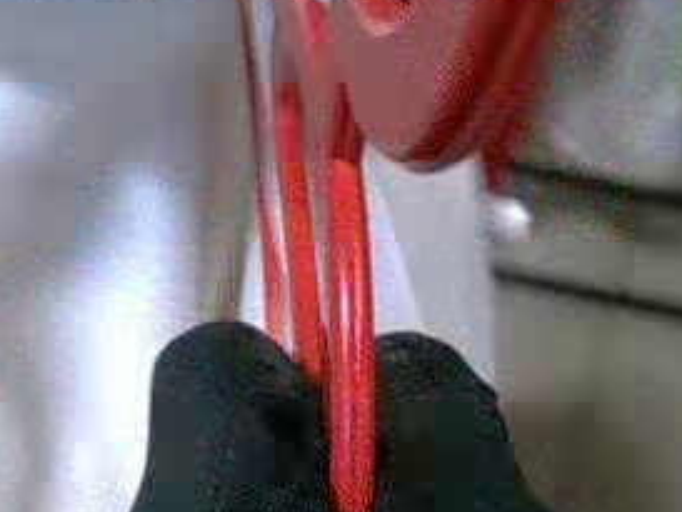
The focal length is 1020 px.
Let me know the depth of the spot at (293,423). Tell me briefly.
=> Somewhere near 7.3 centimetres.
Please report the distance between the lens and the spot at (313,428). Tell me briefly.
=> It's 7.3 centimetres away.
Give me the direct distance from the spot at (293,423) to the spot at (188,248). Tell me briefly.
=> About 6.2 centimetres.
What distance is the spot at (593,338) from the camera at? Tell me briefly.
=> I'd estimate 96.5 centimetres.
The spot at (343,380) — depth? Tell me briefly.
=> 7.6 centimetres from the camera.
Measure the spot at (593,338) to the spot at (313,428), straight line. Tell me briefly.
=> The distance is about 92.4 centimetres.
